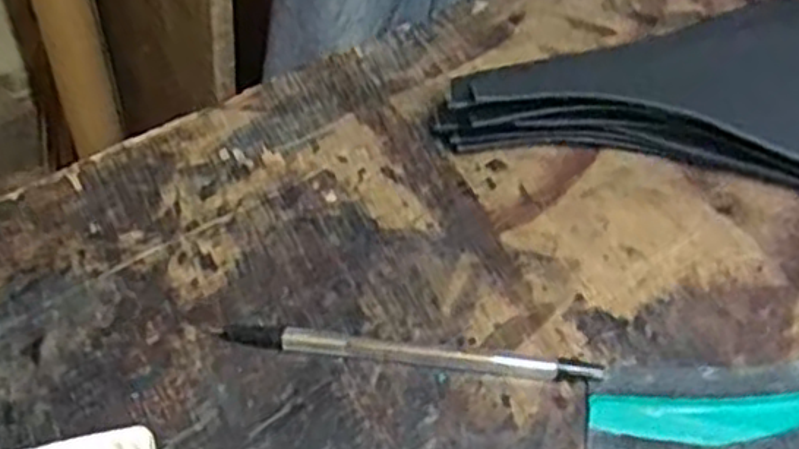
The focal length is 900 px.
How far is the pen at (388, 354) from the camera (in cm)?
33.1
